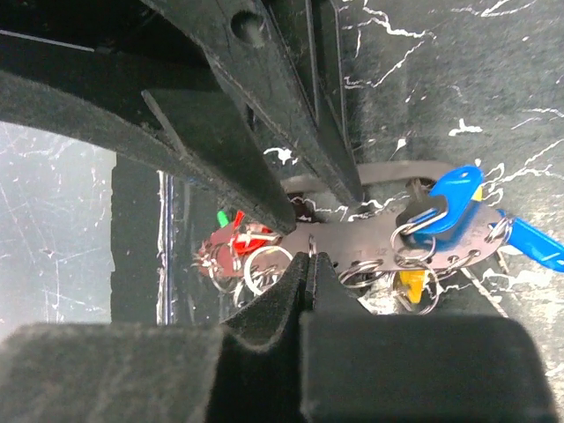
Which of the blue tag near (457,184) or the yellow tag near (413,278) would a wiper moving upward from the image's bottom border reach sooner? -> the yellow tag
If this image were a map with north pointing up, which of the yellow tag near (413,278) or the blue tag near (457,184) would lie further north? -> the blue tag
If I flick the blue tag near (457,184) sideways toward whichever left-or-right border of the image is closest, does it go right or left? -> right
